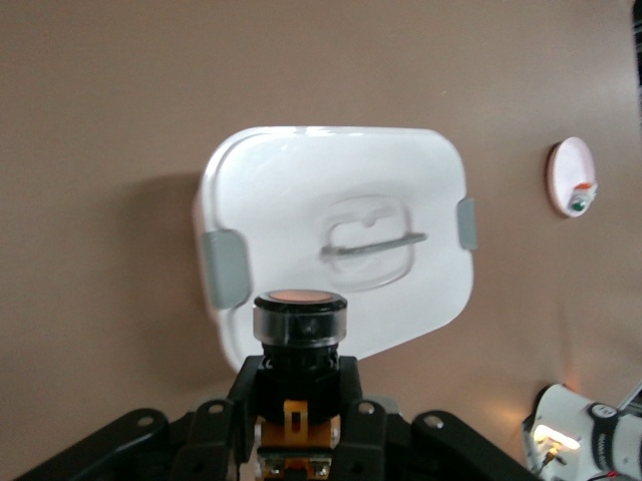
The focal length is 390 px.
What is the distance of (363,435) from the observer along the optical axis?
0.336 ft

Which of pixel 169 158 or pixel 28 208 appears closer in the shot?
pixel 28 208

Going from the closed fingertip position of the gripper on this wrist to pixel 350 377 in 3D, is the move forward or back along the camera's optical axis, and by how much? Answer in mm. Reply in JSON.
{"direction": "back", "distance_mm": 23}

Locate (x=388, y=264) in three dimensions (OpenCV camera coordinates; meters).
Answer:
(0.069, 0.021, 0.418)

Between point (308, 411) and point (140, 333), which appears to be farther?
point (140, 333)

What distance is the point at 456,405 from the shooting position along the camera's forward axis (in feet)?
2.345

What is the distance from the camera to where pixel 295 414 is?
132mm

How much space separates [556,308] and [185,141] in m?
0.873

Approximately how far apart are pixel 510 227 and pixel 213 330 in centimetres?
62.5

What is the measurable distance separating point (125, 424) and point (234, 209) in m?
0.233

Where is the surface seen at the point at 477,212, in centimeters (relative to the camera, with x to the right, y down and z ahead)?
(29.3, -6.1, 73.8)

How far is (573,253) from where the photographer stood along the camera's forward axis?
3.072ft

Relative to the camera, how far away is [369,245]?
401 mm

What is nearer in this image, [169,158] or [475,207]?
[169,158]

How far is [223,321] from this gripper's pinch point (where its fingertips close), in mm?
180

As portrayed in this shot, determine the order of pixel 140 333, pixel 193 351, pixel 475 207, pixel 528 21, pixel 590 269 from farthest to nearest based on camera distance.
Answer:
pixel 590 269
pixel 528 21
pixel 475 207
pixel 193 351
pixel 140 333

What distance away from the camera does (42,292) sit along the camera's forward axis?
38.1 centimetres

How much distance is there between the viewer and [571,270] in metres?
0.931

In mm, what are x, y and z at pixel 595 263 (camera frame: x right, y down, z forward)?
(702, 47, 998)

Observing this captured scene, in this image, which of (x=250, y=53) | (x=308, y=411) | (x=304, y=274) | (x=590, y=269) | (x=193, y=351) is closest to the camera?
(x=308, y=411)

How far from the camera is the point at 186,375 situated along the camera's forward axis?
455 mm

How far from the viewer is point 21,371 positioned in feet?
1.224

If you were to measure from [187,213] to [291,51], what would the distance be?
0.858 feet

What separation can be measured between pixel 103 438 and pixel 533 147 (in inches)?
36.68

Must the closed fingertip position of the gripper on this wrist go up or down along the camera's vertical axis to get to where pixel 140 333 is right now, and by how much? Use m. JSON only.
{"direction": "down", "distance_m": 0.036}

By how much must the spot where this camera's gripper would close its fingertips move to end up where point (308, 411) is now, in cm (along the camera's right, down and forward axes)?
(0.5, -0.6, -3.2)
